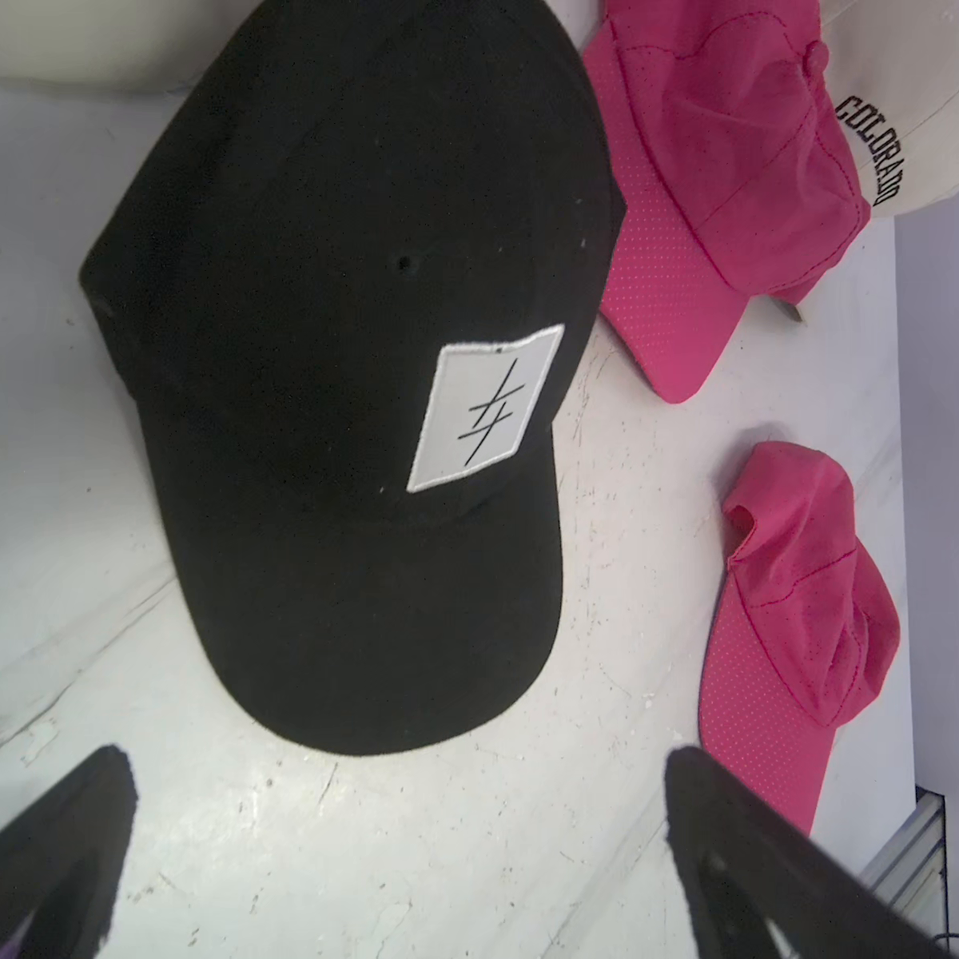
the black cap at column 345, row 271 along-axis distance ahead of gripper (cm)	6.7
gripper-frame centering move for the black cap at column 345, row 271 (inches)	left by 0.5 and up by 2.8
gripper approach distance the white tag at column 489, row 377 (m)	0.083
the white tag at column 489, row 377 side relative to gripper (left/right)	right
